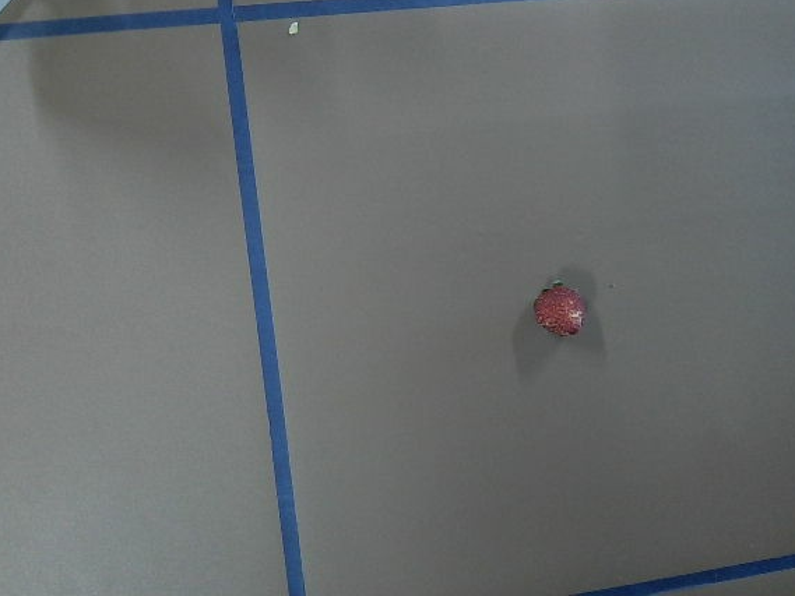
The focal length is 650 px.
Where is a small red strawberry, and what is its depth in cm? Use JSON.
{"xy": [560, 309], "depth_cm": 39.2}
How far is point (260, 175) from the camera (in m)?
0.40
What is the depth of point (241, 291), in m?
0.40
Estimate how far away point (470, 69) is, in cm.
41.3
